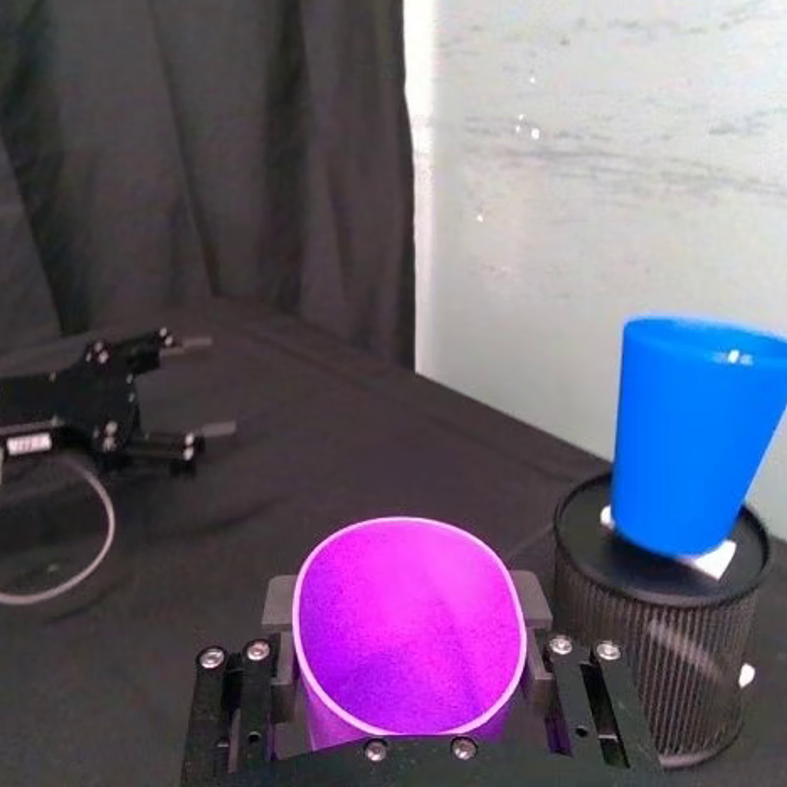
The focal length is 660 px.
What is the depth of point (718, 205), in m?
0.647
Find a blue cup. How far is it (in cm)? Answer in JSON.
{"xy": [708, 387], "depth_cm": 22.2}
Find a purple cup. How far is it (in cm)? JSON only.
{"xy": [406, 611], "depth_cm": 16.7}
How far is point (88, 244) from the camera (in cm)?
77.7
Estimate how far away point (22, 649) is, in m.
0.365
